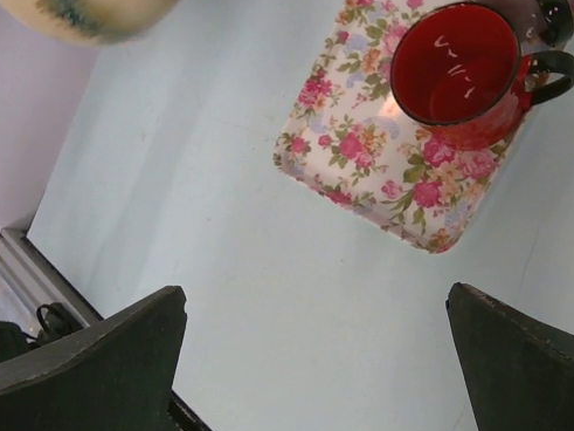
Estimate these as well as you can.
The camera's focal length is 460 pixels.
Q1. If one arm comes in from the left edge of the photo and another from the right, which arm is farther from the red mug located at (461, 70), right or left?
A1. left

Q2. Hit the red mug located at (461, 70) from its right side, as seen in the image: would it move toward the picture's middle?
A2. yes

